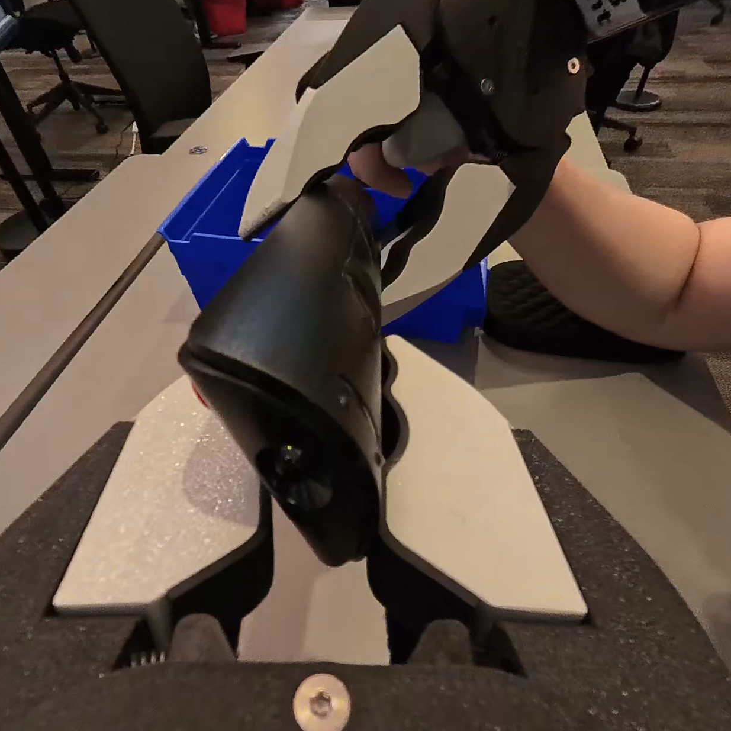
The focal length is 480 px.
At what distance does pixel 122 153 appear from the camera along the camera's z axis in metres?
2.466

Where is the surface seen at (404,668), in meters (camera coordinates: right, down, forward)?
(0.004, 0.034, 0.053)

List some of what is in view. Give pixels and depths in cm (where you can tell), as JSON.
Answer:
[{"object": "bare forearm", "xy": [651, 270], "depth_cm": 35.8}, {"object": "blue plastic bin", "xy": [202, 233]}, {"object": "pale grey counter", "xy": [50, 283], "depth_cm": 53.1}]

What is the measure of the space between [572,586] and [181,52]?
5.460 feet

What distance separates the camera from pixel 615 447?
0.384 metres

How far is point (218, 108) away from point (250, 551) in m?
1.146

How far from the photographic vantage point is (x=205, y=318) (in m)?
0.066

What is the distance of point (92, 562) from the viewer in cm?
6.3

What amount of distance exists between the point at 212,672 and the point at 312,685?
1.1 centimetres

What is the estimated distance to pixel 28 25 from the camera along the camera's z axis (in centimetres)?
231.4

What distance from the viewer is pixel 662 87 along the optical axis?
290.0 centimetres

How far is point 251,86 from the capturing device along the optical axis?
109.9 centimetres

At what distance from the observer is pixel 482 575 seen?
68 mm

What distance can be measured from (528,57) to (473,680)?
0.212 metres

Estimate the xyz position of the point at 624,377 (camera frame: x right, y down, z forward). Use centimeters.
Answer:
(22.1, 1.2, 43.3)
